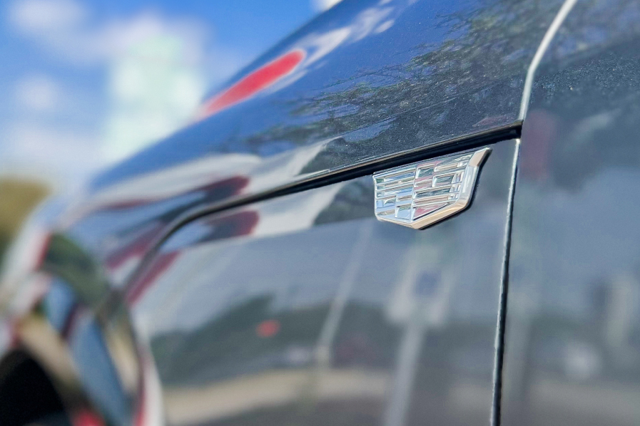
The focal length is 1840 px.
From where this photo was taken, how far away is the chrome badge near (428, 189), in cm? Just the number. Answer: 78.1
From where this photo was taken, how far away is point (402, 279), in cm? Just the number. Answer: 78.6
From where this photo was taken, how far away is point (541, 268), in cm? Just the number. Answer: 76.0
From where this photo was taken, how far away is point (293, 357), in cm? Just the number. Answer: 81.0
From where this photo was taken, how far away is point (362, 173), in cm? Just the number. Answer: 79.7
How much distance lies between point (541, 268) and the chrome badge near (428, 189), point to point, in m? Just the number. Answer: 0.059
